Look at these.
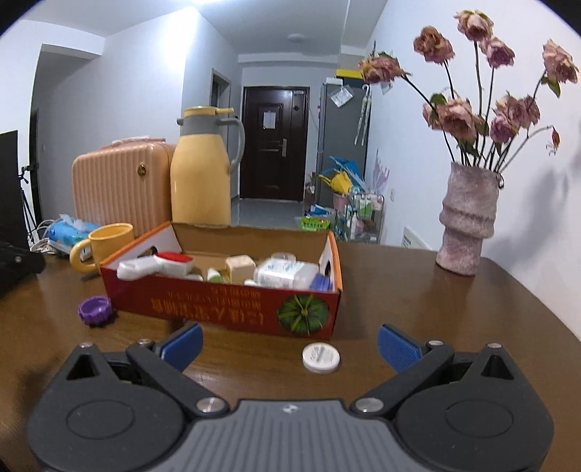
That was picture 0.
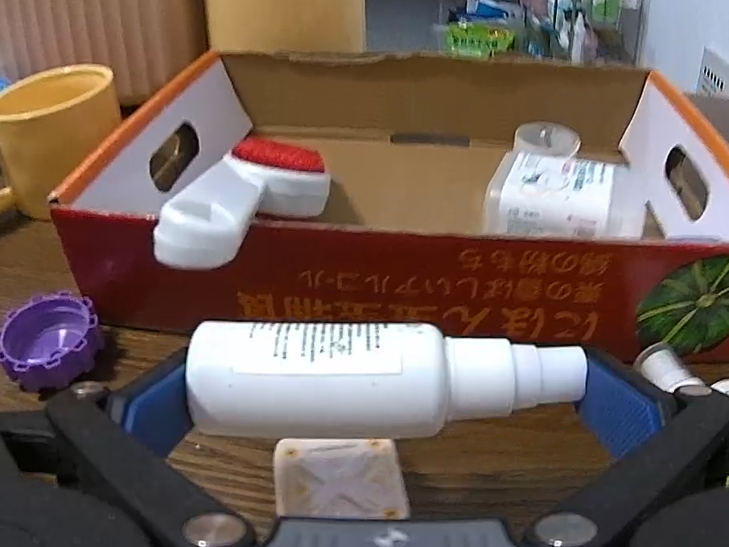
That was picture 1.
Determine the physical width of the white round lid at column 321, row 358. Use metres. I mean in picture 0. Approximately 0.04 meters
